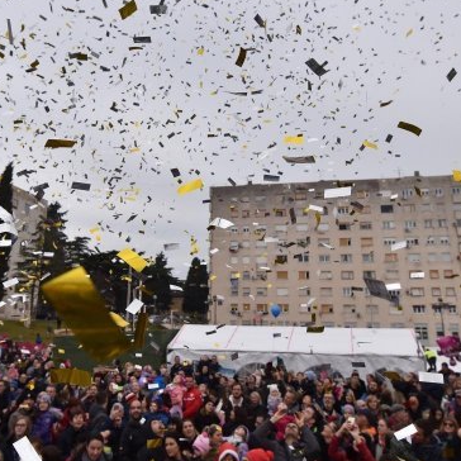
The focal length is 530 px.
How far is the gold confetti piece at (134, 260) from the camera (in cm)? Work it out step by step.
Opposite edges: (121, 249), (144, 268)
Actual size ≈ 31.9 cm
Size in the image = √((144 - 121)² + (268 - 249)²) = 30 px
Depth = focal length · actual size / size in the image = 530 · 31.9 / 30 = 563.6 cm
